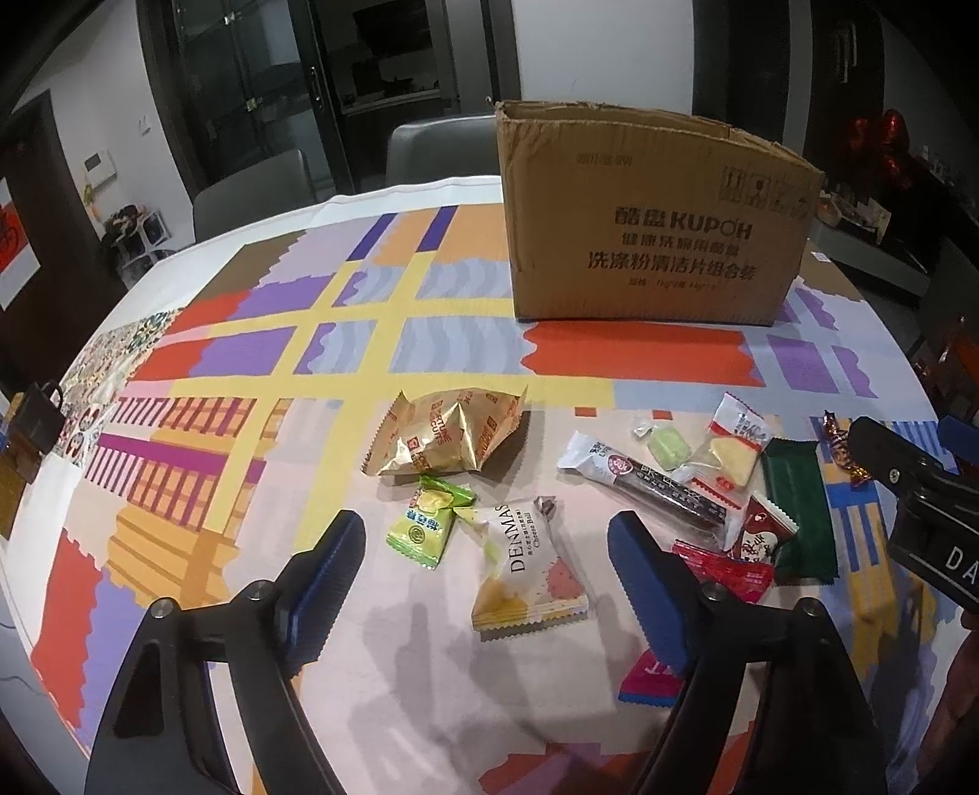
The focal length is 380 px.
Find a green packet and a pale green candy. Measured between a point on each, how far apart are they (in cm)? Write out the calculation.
Green packet: at (420, 534), depth ≈ 18.4 cm
Pale green candy: at (667, 445), depth ≈ 19.6 cm
Offset across the image ≈ 14.4 cm
Depth offset = 19.6 − 18.4 = 1.2 cm
Straight-line distance = √(offset across the image² + depth offset²) = √(14.4² + 1.2²) = 14.4 cm
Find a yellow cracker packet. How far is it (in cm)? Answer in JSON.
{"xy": [528, 583], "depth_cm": 15.0}
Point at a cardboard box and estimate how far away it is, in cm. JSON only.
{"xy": [637, 213], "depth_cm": 19.9}
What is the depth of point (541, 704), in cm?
13.2
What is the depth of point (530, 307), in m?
0.268
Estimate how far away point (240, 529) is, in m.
0.199
